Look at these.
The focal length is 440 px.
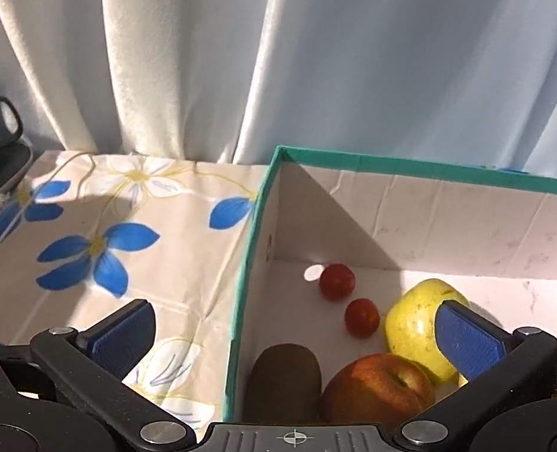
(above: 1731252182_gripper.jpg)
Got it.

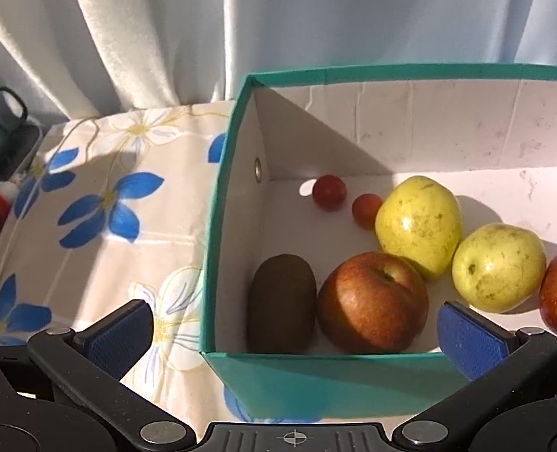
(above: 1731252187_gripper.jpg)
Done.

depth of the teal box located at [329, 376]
~7.2 inches
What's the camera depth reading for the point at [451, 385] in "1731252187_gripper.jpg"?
~7.3 inches
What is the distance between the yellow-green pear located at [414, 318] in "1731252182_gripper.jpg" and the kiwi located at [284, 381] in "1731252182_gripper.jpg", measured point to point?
~3.5 inches
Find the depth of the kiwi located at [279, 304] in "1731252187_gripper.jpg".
~10.3 inches
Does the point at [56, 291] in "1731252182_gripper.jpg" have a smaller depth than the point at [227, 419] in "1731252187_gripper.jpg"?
no
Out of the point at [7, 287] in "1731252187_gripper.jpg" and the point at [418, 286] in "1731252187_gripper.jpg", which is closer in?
the point at [418, 286] in "1731252187_gripper.jpg"
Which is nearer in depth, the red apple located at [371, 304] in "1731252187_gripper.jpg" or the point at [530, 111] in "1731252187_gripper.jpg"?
the red apple located at [371, 304] in "1731252187_gripper.jpg"
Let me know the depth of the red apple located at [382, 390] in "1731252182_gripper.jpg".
~8.6 inches
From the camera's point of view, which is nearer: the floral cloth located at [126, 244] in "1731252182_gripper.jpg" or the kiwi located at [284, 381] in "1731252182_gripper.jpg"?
the kiwi
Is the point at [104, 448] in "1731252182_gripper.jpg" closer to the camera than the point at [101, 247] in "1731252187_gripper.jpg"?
yes
